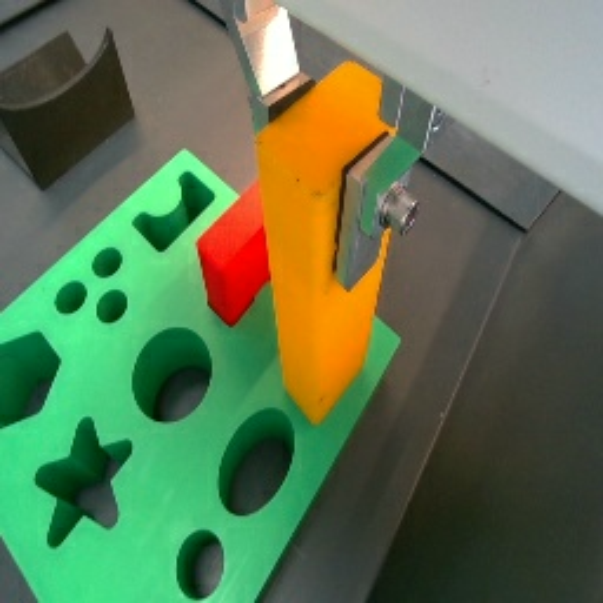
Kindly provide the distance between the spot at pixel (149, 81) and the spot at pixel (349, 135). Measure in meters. about 0.417 meters
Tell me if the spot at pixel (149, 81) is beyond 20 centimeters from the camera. yes
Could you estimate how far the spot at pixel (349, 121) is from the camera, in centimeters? about 12.7 centimeters
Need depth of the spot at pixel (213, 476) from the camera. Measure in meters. about 0.223 meters
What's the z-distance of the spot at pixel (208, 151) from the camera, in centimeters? about 40.7 centimeters
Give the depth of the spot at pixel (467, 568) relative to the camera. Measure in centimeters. about 18.7 centimeters
